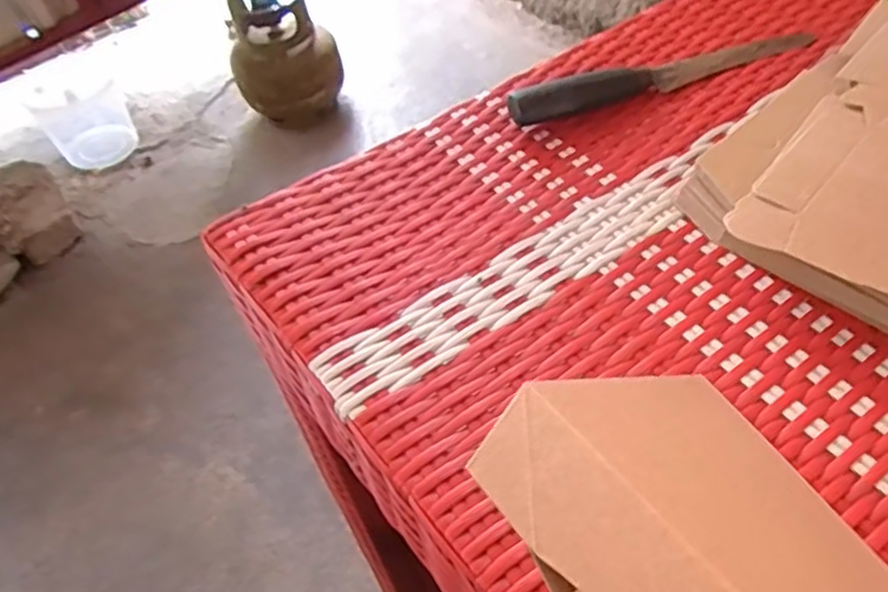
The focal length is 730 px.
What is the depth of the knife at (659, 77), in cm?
53.1
